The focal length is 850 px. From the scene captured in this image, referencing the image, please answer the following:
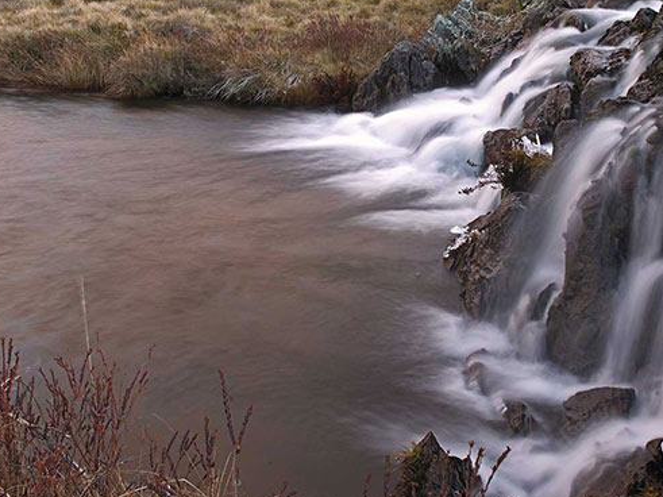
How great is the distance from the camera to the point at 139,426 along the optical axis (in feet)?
17.3

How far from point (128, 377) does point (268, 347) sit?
39.6 inches

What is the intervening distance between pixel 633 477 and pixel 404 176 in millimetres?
6947

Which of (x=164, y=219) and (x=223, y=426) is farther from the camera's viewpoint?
(x=164, y=219)

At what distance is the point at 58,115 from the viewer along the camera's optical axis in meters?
13.9

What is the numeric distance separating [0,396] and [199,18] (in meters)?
17.1

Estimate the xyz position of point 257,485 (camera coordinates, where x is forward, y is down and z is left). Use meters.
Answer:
(4.73, 1.32, 0.41)

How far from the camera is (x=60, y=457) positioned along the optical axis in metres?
3.02

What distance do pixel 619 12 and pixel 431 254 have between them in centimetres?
551

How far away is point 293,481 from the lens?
476 centimetres

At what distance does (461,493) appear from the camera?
4.07 m

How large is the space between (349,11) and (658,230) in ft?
48.8

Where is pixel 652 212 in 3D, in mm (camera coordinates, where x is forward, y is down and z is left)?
(5933, -253, -2269)

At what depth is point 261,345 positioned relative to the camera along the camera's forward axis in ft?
20.7

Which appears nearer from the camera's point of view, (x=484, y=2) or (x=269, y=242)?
(x=269, y=242)

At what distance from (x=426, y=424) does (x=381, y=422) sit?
0.28 metres

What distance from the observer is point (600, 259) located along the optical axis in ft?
19.5

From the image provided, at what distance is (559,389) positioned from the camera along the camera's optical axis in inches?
218

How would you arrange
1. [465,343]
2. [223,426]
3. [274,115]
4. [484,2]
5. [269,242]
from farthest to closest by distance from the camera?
[484,2] > [274,115] > [269,242] > [465,343] > [223,426]

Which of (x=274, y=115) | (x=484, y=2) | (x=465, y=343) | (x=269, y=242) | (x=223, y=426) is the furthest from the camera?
(x=484, y=2)

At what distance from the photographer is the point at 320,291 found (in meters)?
7.24

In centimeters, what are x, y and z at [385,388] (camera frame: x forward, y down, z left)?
(573, 94, -37)
